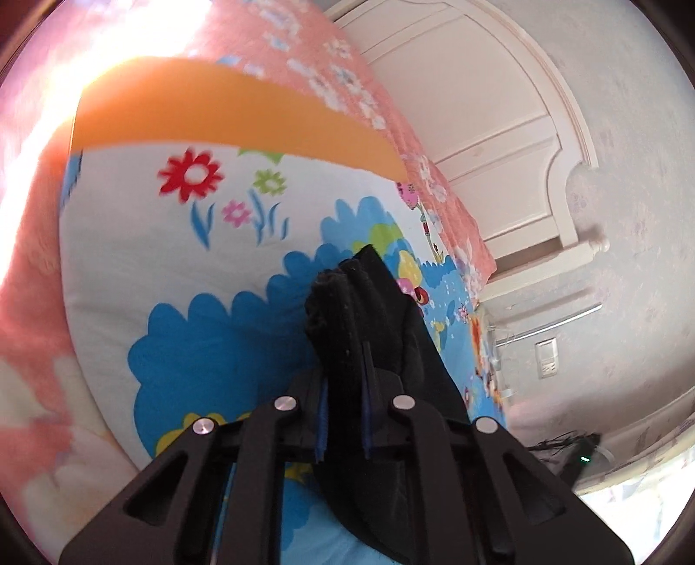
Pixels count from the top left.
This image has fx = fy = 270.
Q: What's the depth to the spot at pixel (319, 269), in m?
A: 0.201 meters
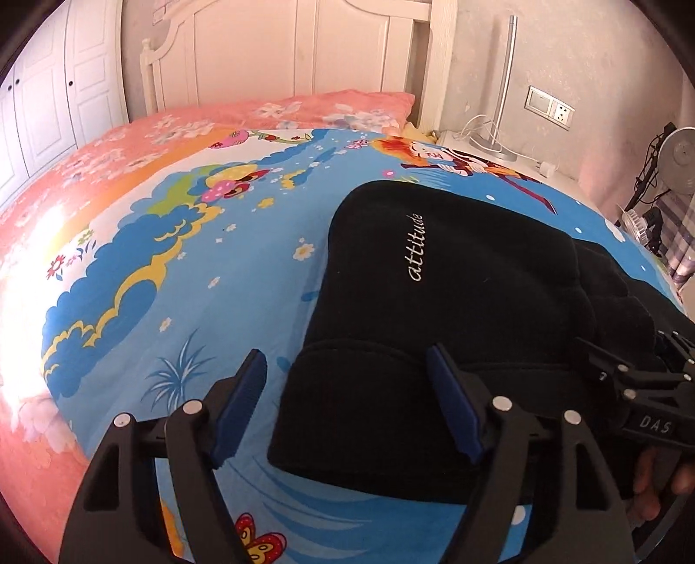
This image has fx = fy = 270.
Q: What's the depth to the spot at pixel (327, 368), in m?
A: 0.103 meters
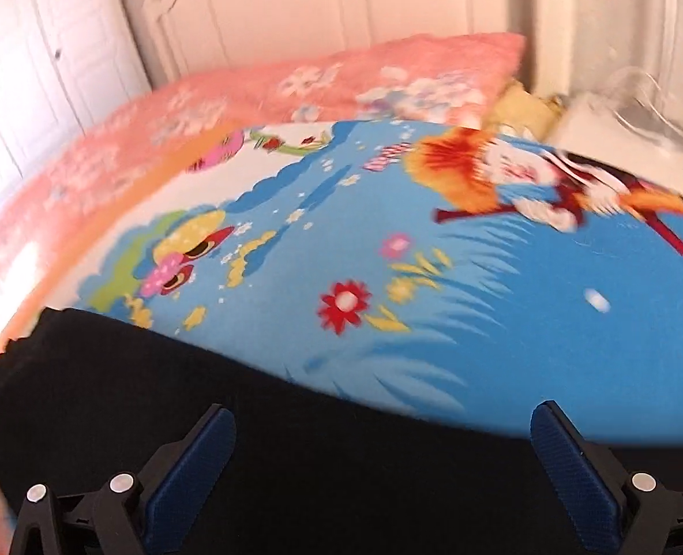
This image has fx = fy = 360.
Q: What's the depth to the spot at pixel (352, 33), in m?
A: 0.694 meters
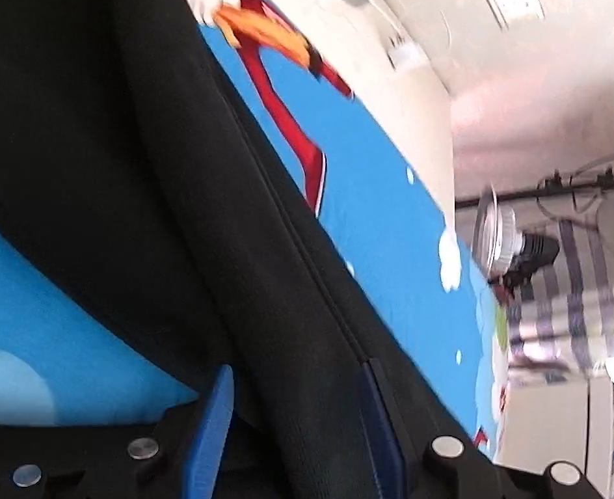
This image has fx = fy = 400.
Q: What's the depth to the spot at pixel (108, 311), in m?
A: 0.124 meters
